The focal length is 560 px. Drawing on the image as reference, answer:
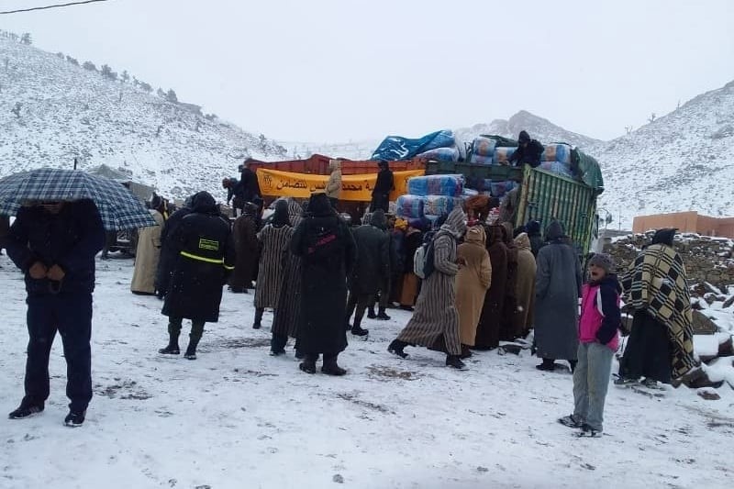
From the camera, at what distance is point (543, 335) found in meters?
6.54

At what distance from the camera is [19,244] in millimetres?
3588

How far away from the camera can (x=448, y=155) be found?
36.8 feet

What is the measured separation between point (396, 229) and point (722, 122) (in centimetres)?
6205

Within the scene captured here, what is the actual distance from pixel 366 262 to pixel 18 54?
73.3m

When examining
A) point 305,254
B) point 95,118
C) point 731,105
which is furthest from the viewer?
point 731,105

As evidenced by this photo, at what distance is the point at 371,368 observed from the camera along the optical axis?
19.3ft

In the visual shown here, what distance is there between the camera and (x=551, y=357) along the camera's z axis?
255 inches

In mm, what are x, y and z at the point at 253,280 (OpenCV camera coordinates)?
(-2174, 686, 10719)

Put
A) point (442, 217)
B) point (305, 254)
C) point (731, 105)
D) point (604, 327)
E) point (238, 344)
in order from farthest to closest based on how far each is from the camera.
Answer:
point (731, 105) > point (442, 217) > point (238, 344) > point (305, 254) > point (604, 327)

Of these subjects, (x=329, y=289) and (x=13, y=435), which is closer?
(x=13, y=435)

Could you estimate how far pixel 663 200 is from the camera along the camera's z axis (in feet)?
143

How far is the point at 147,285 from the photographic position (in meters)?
9.09

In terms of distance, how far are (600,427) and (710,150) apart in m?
56.7

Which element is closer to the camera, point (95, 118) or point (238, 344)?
point (238, 344)

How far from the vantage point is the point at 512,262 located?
748 centimetres

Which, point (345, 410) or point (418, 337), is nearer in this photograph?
point (345, 410)

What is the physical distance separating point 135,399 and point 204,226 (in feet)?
6.36

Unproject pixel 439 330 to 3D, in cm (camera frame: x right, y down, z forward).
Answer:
(79, 95, 614)

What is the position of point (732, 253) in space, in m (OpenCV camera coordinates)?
(9.16, 0.23, 13.99)

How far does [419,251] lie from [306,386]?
8.68 feet

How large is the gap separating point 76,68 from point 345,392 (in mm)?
75140

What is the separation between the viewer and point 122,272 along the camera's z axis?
1203 centimetres
